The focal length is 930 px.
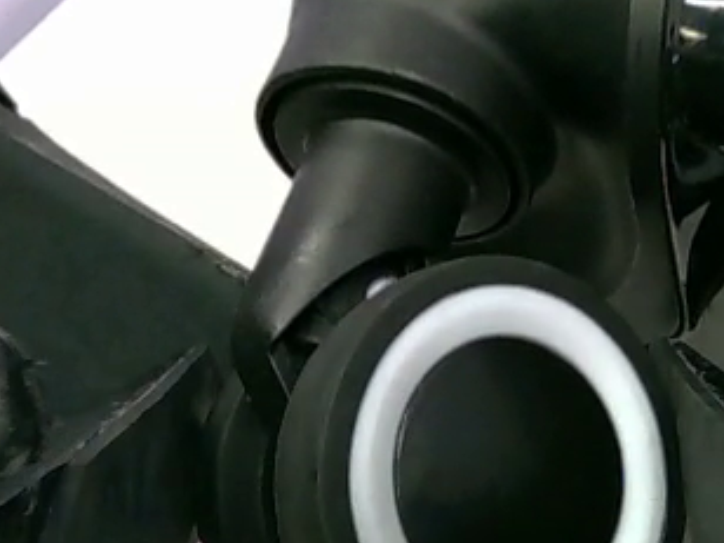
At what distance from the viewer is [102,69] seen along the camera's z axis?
0.584 metres

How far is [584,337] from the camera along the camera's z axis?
0.118 metres

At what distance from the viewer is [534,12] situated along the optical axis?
128mm

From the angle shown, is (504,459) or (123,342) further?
(123,342)

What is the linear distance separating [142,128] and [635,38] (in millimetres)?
445

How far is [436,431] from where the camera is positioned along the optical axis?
0.370 feet

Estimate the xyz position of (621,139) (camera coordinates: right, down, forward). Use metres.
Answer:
(0.038, -0.019, 0.131)

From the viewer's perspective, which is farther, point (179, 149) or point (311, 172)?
point (179, 149)

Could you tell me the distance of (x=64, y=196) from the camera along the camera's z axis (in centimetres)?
16.2

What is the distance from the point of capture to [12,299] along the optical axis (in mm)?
163

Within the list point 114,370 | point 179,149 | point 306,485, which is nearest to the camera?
point 306,485

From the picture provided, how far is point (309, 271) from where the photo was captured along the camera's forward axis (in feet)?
0.416

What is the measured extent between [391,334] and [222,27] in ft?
1.572

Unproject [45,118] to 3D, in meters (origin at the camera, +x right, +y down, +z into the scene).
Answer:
(-0.188, -0.092, 0.578)

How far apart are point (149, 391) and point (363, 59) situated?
0.054 meters

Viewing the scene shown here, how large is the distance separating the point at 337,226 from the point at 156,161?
40.3cm

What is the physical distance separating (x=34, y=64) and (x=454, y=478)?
0.574 metres

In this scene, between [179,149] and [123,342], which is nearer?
[123,342]

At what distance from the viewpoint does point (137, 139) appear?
530mm

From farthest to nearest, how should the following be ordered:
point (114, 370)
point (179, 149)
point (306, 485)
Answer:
point (179, 149) > point (114, 370) > point (306, 485)

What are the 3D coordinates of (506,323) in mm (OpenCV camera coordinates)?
(18, 6, 116)

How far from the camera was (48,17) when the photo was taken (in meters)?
0.644
